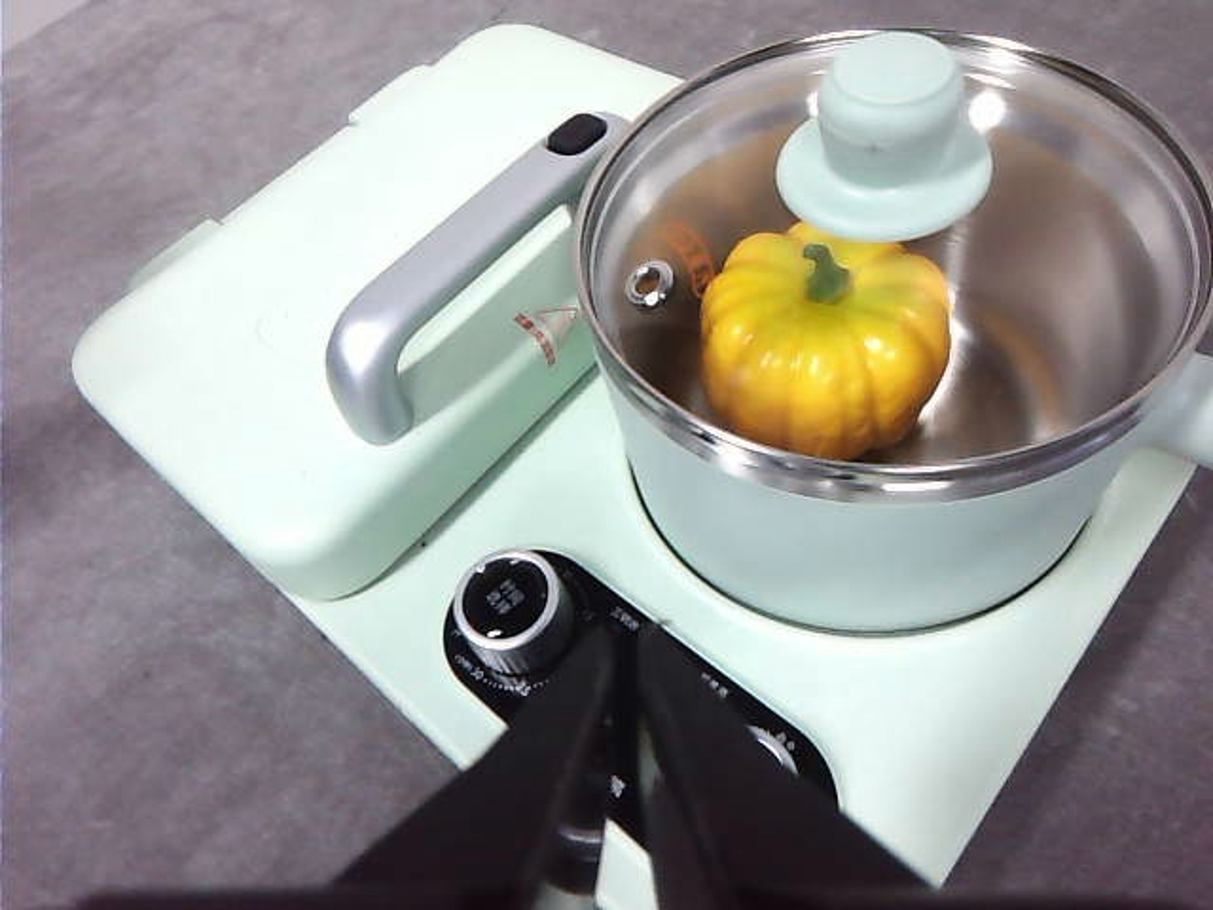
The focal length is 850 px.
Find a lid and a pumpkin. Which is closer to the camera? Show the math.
Lid: at (891, 226), depth ≈ 20.0 cm
Pumpkin: at (825, 340), depth ≈ 25.5 cm
Depths: 20.0 < 25.5
Closer: lid
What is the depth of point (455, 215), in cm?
27.4
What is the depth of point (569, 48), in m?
0.389
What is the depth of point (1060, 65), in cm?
23.9
